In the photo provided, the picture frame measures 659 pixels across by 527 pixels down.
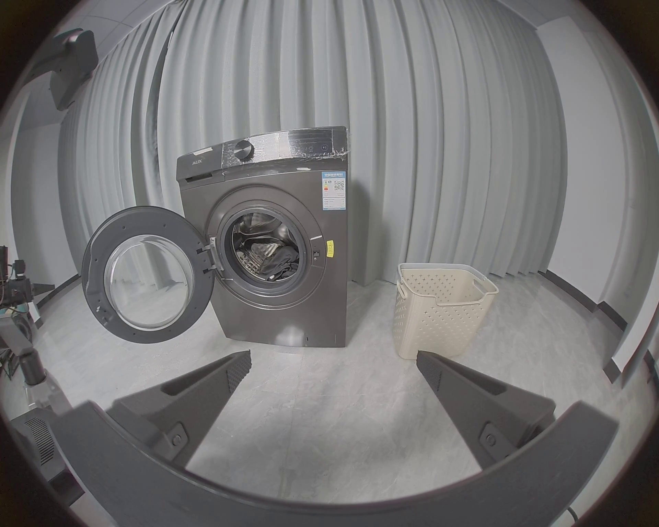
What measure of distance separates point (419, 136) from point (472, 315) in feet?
3.275

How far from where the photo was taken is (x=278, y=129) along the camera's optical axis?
882 mm

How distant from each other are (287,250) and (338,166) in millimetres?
430

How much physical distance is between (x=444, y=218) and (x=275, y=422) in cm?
140.2

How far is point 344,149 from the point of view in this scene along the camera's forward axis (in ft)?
1.409

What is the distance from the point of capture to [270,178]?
0.473m

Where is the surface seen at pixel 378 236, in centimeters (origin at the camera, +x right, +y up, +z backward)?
(31.5, 17.4, -113.7)

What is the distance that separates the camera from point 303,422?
0.460m

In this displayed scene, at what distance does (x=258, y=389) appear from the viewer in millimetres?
565

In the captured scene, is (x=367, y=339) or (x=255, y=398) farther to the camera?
(x=367, y=339)

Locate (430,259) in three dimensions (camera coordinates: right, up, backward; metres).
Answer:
(0.727, 0.030, -1.180)

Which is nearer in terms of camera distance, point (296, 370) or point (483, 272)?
point (296, 370)

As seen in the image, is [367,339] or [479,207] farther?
[479,207]

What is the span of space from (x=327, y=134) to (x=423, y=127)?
0.816 metres

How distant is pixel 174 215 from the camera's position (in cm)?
43.7

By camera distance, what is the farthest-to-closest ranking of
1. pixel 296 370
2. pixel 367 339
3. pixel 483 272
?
1. pixel 483 272
2. pixel 367 339
3. pixel 296 370

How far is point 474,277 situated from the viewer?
661 millimetres

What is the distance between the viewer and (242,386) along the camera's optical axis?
56.8 cm

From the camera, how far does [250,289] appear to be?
2.125 feet

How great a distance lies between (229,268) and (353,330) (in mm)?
641

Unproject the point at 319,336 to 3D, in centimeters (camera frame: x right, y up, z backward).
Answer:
(-4.3, -30.7, -71.8)

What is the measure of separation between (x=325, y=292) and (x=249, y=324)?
38.7 cm

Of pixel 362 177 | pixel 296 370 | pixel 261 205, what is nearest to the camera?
pixel 261 205
